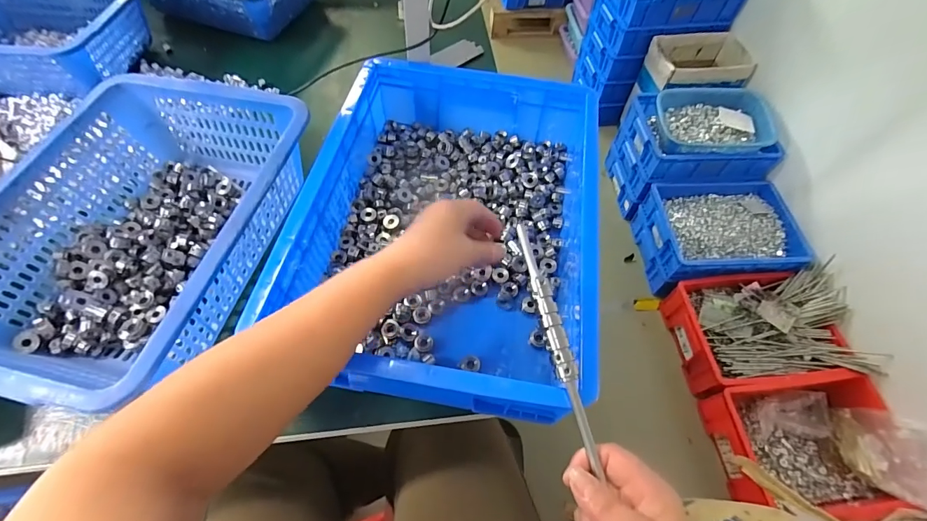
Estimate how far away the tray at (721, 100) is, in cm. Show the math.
Edges: (656, 121), (774, 120)
Real span ≈ 39.5 cm
Apparent span = √((774 - 656)² + (121 - 120)²) = 118 px
Focal length ≈ 410 px
Distance from the camera = focal length × real span / apparent span = 410 × 39.5 / 118 = 137.2 cm
